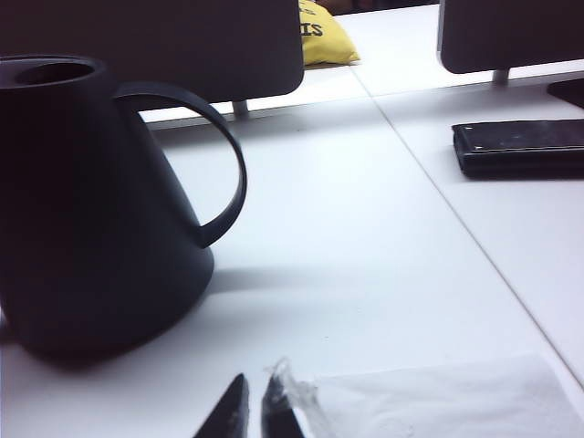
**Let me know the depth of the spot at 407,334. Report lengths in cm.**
It's 26.5 centimetres away.

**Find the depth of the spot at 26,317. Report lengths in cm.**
It's roughly 26.2 centimetres from the lens.

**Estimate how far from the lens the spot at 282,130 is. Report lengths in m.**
The depth is 0.567 metres.

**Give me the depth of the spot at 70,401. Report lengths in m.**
It's roughly 0.249 metres from the lens.

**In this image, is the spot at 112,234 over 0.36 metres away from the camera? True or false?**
False

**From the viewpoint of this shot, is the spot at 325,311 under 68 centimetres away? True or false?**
True

